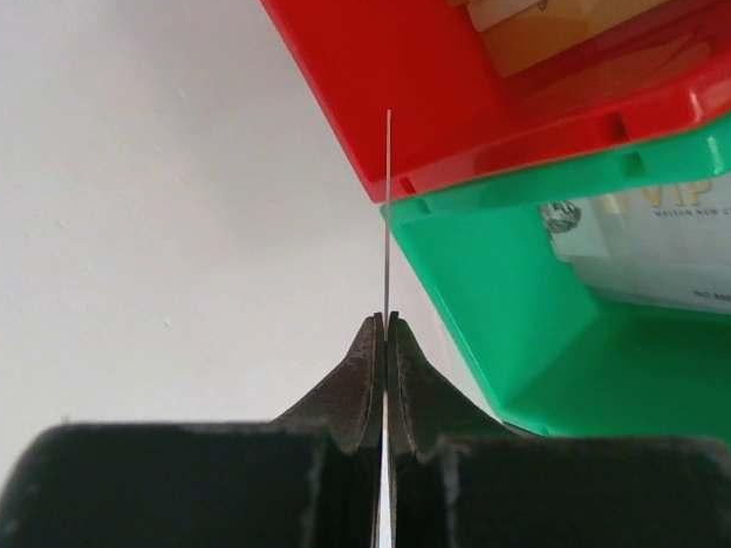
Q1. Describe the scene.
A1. A red plastic bin and a green plastic bin sit next to each other at the right, against a plain whitish surface. The red one holds tan or light-brown items, and the green one holds a whitish, card-like item printed with "VIP". The dark gripper reaches in from the bottom, with a thin, needle-like piece extending up from between its tips.

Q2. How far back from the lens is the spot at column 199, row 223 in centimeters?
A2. 27.6cm

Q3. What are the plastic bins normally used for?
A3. Storing and sorting small items

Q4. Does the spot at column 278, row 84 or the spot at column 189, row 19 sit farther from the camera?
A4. The spot at column 278, row 84

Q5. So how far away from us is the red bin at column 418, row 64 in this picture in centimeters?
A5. 21.0cm

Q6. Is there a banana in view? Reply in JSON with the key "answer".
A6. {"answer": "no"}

